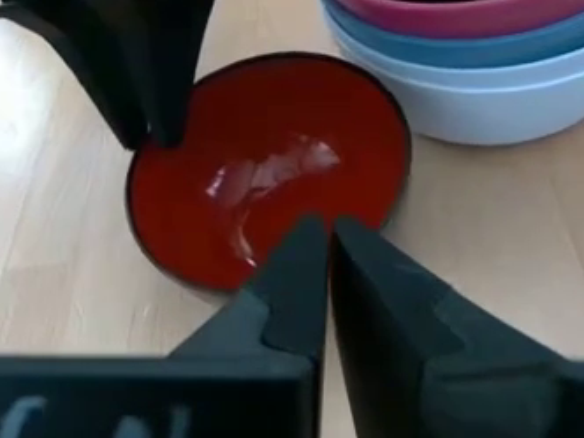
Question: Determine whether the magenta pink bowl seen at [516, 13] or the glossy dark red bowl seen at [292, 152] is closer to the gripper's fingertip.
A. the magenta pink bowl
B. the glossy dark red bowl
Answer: A

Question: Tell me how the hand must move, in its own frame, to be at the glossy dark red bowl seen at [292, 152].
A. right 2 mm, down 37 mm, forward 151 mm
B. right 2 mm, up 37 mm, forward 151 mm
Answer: A

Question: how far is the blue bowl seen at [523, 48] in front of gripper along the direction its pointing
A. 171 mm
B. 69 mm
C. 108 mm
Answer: C

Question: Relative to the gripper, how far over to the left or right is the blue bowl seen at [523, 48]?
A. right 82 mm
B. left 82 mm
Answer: A

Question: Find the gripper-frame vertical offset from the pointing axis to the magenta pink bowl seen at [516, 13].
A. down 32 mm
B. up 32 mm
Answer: B

